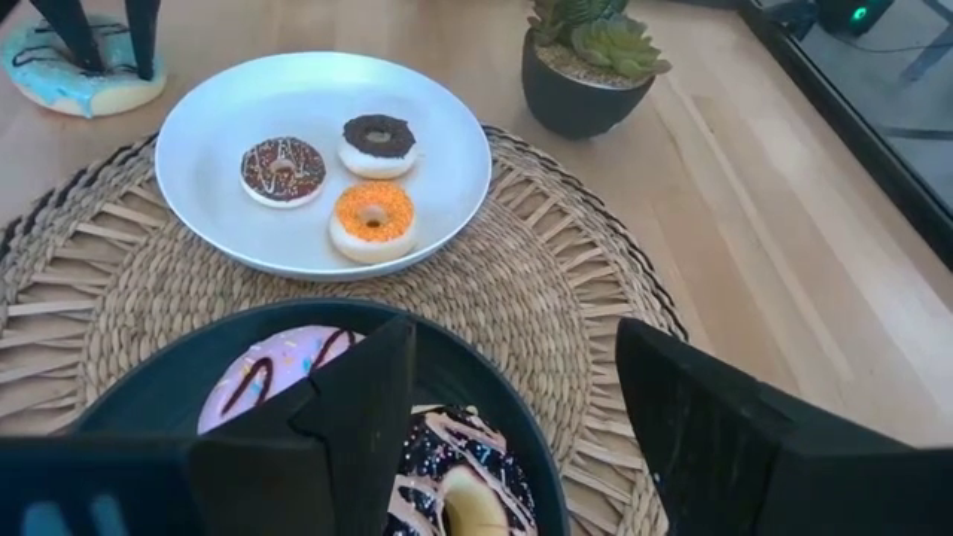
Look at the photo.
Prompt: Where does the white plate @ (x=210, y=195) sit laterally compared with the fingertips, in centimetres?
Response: Left by 16.3 cm.

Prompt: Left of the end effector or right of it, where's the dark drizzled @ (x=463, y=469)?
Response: Left.

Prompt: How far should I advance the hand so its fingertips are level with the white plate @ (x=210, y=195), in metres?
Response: 0.174 m.

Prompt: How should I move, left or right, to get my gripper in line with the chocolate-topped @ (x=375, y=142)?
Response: Left.

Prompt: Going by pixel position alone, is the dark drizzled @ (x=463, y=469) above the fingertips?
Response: Nope.

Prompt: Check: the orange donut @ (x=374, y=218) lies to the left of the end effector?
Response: Yep.

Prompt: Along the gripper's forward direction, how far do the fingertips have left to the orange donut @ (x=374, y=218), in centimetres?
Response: 17.0 cm.

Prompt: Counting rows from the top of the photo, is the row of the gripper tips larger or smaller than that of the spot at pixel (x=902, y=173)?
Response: Larger.

